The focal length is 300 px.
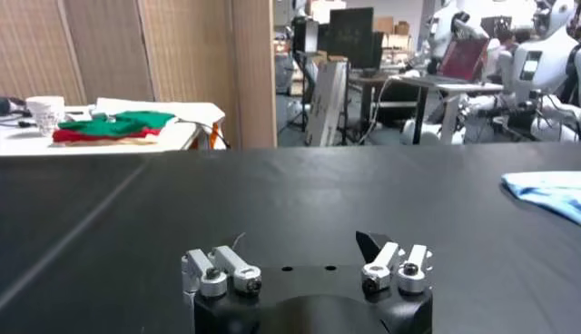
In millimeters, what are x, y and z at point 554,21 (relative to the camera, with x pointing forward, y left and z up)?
(1601, -1423, 793)

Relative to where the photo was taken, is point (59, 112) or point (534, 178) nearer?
point (534, 178)

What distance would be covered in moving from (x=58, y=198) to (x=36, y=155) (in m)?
0.26

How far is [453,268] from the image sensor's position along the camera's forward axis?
314 mm

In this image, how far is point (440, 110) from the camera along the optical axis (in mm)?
3036

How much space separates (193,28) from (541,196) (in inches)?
67.49

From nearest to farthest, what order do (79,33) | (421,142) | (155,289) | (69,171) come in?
(155,289)
(69,171)
(79,33)
(421,142)

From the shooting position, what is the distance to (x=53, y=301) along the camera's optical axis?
0.904ft

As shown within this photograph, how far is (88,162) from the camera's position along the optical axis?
0.59 metres

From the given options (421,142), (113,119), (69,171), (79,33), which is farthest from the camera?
(421,142)

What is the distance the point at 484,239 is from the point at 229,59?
176.4 centimetres

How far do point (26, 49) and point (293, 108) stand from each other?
119.23 inches

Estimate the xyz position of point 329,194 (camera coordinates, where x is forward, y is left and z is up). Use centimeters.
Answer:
(46.2, -5.9, -4.1)

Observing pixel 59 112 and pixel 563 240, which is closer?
pixel 563 240

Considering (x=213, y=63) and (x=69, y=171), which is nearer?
(x=69, y=171)

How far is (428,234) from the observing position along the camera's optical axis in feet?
1.21

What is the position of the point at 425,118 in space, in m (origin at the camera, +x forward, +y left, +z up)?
(3.184, -1.441, 0.534)

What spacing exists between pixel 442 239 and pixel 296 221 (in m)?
0.18

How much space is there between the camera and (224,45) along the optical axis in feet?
5.84

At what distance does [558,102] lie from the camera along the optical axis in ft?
4.67

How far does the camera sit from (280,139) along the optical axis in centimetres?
344.6

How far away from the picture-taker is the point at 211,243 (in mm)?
355

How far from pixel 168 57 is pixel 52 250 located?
150.3 centimetres
